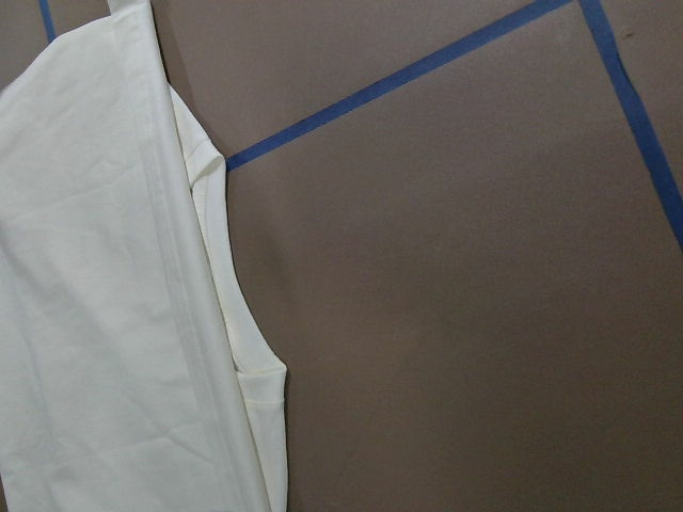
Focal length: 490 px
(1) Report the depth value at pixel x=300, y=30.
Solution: Approximately 34.8 centimetres
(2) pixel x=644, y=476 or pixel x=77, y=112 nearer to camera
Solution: Pixel x=644, y=476
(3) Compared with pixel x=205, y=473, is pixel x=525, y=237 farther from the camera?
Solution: No
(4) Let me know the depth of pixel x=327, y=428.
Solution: Approximately 33.4 centimetres
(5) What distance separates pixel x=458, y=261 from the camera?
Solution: Approximately 30.5 centimetres
